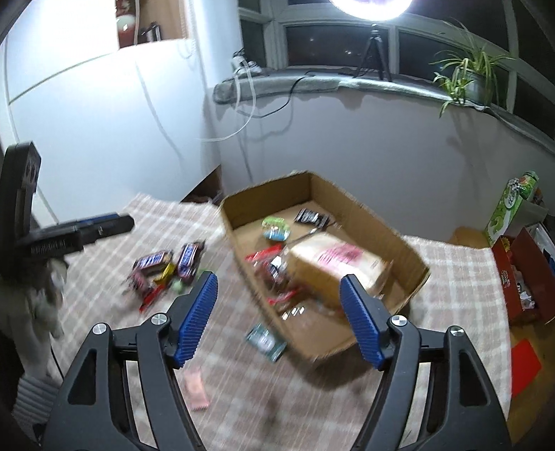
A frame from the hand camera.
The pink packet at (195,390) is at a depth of 17 cm.
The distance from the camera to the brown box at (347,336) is 21 cm.
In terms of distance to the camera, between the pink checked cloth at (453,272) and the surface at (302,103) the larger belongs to the surface at (302,103).
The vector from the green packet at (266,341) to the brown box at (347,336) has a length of 9 cm.
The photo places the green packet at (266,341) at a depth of 22 cm.
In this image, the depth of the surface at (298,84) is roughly 53 cm.
